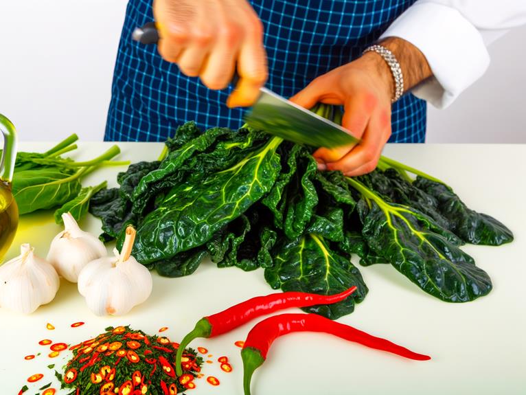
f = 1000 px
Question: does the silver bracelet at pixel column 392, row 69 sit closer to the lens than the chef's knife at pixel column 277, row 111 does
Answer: no

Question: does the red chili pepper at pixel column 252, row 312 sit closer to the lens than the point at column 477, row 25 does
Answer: yes

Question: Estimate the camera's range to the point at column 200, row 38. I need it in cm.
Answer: Approximately 82.4cm.

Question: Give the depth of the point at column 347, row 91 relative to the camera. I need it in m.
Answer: About 1.013m from the camera.

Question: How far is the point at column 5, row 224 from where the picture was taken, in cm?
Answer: Its depth is about 86.2cm.

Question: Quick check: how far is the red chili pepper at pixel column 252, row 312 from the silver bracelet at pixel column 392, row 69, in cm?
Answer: It comes to 38.0cm.

